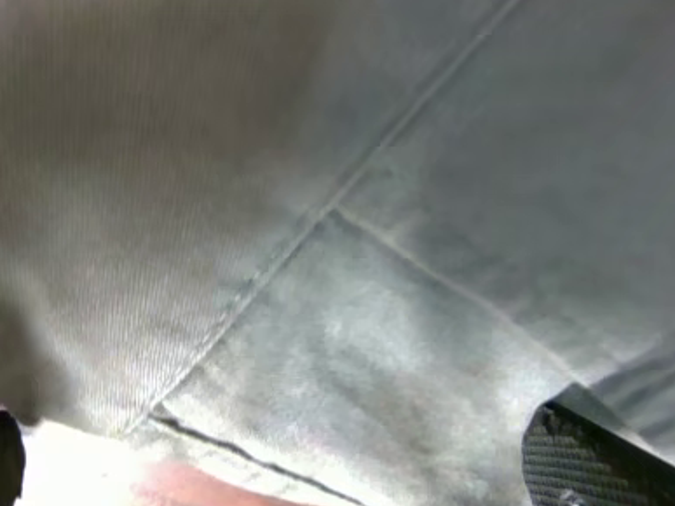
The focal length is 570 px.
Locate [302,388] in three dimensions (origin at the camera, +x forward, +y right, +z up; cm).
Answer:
(9.2, -0.6, -2.2)

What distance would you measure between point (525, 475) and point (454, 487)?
0.015 meters

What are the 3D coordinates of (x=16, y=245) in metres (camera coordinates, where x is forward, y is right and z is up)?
(0.071, -0.042, 0.001)

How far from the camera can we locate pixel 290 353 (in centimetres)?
8.7

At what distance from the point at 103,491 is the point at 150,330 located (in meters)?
0.048

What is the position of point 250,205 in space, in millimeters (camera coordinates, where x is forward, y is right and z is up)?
(71, -11, 6)

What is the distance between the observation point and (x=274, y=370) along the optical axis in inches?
3.52

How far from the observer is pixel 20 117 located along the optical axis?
0.061m

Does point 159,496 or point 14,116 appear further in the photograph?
point 159,496

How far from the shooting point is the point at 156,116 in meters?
0.062

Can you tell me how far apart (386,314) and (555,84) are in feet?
0.125

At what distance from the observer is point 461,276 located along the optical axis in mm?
81

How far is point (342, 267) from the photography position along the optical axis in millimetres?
79

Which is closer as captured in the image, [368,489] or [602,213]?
[602,213]

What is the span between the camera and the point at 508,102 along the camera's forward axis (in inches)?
2.56

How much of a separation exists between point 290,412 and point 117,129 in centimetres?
5.5

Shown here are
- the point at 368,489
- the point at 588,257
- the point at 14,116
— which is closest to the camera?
the point at 14,116

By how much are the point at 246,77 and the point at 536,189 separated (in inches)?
1.51

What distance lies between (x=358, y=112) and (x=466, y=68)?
12 mm

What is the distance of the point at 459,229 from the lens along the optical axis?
0.076 m

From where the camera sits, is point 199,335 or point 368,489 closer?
point 199,335

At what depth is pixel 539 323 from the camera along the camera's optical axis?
0.088 meters

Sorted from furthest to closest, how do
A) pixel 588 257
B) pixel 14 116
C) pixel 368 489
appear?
pixel 368 489, pixel 588 257, pixel 14 116
